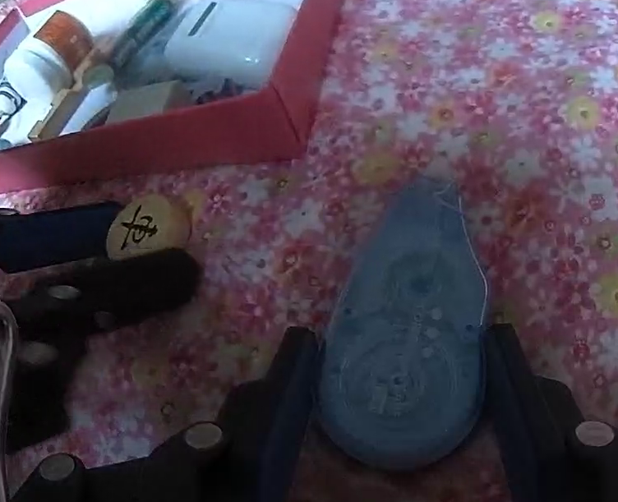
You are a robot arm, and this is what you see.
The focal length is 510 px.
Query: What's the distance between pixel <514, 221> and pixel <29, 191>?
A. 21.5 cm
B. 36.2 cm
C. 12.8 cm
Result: A
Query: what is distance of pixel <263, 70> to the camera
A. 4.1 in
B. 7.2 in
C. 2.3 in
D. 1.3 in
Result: B
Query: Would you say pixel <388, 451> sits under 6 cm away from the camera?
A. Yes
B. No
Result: B
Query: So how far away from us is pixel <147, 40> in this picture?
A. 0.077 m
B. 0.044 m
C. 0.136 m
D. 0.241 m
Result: D
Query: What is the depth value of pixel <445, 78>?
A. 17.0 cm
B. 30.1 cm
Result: A
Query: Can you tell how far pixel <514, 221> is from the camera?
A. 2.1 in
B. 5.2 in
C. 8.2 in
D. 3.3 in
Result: B
